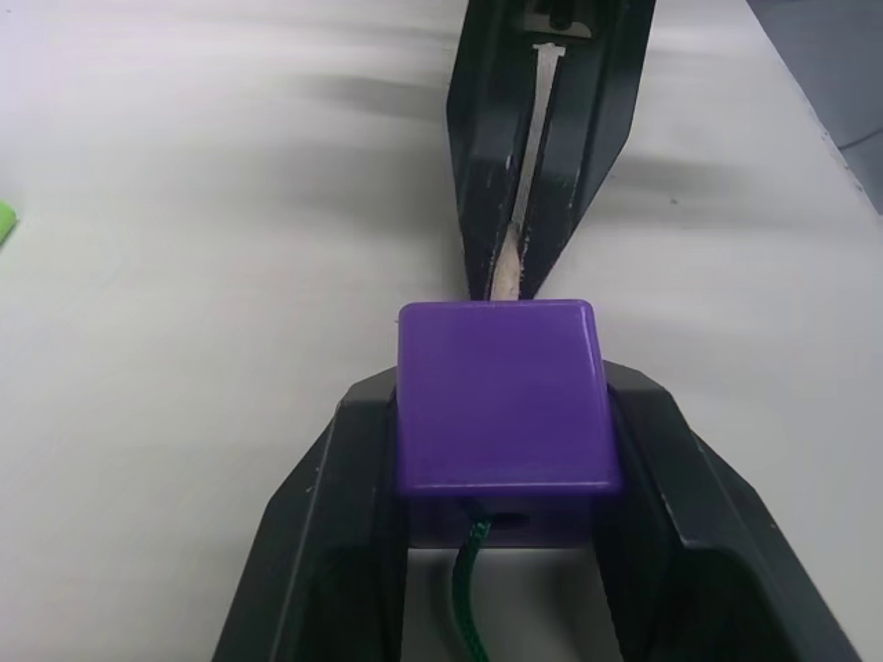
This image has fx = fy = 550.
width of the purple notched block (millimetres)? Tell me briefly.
The width of the purple notched block is 27 millimetres.

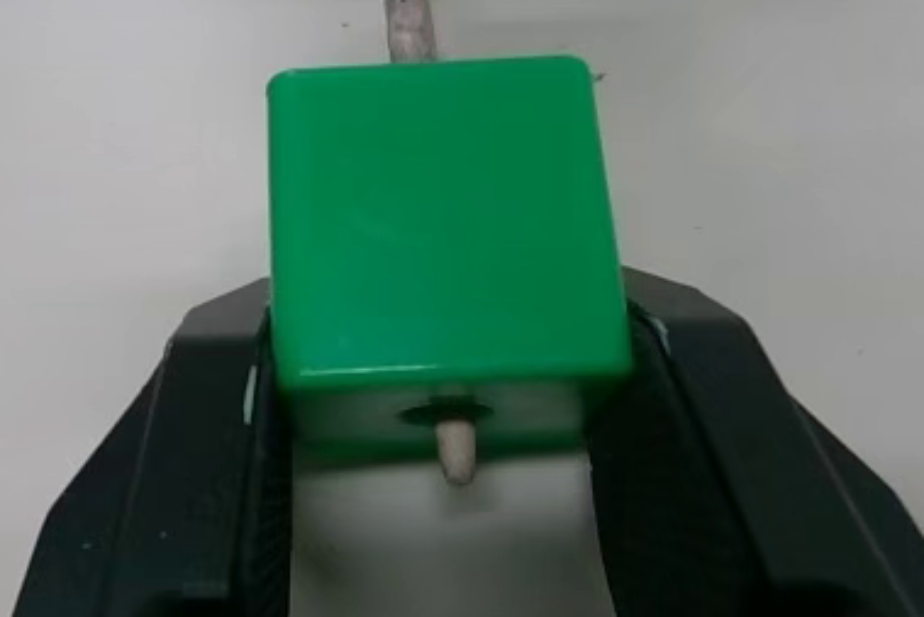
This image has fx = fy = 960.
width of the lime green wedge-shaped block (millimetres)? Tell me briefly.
The width of the lime green wedge-shaped block is 28 millimetres.

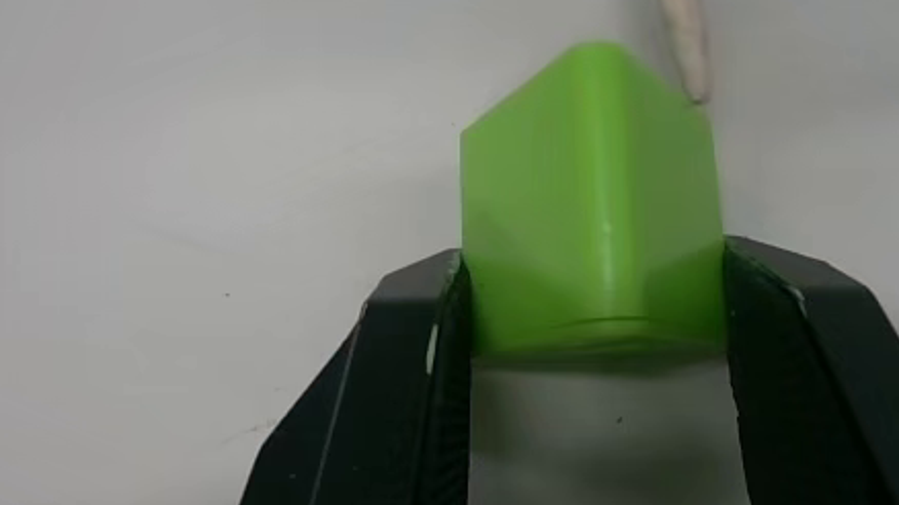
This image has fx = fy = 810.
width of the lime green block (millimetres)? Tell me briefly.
The width of the lime green block is 30 millimetres.

